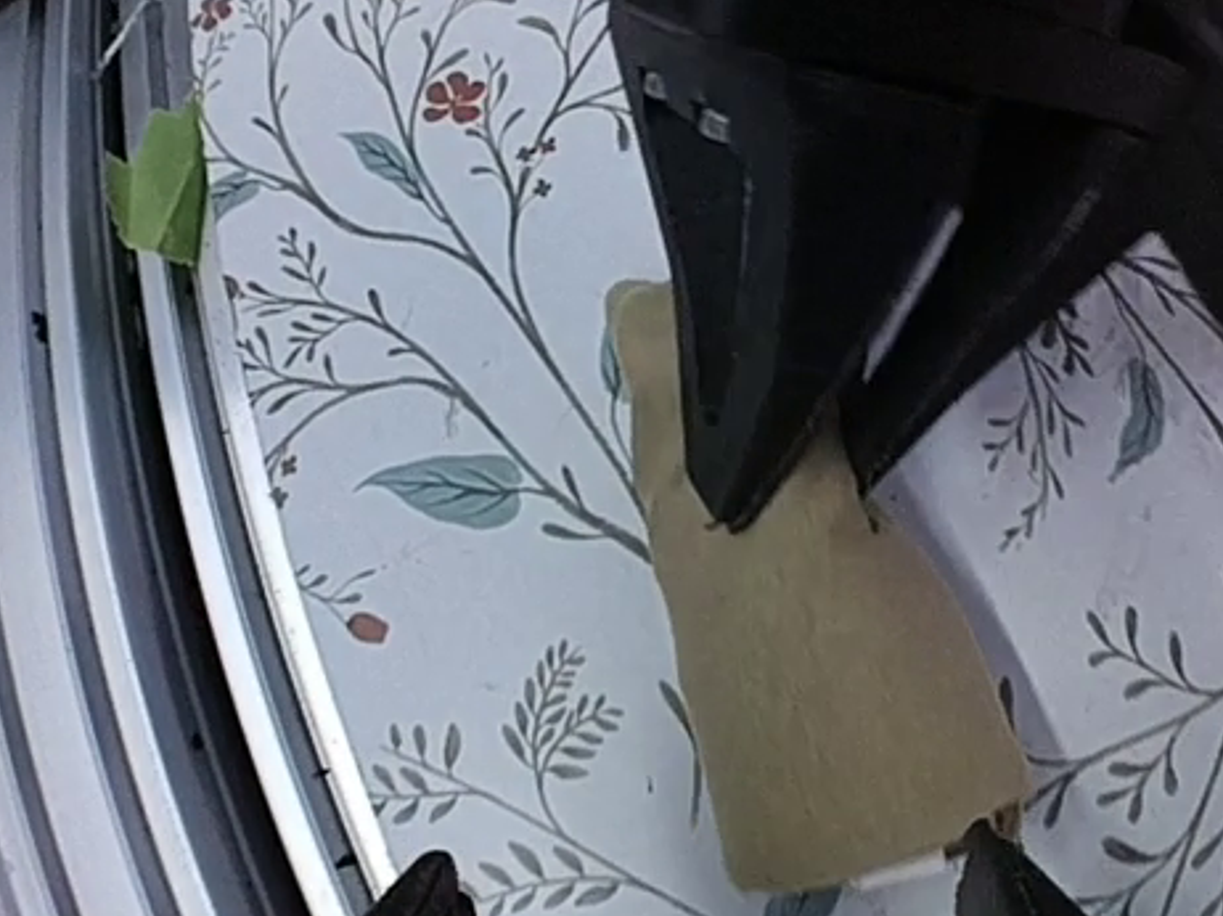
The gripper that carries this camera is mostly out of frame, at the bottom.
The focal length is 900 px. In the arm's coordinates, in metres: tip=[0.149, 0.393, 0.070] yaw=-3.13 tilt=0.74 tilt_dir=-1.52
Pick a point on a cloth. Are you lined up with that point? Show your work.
Cloth: pixel (843, 700)
Spot straight below the gripper: (724, 847)
Gap right in the image: about 0.018 m
Gap up in the image: about 0.022 m
Image right, in the arm's axes = (cos(yaw), sin(yaw)) = (cos(-3.13), sin(-3.13)) = (-1.000, -0.012)
Image up, in the arm's axes = (-sin(yaw), cos(yaw)) = (0.012, -1.000)
Move = gap right * image right + gap up * image up = 0.018 * (-1.000, -0.012) + 0.022 * (0.012, -1.000) = (-0.018, -0.022) m
New position = tip + move = (0.149, 0.393) + (-0.018, -0.022) = (0.131, 0.371) m
Distance to move = sqrt((-0.018)^2 + (-0.022)^2) = 0.028 m
Lined up (within 0.02 m)? 0.028 >= 0.02, so no
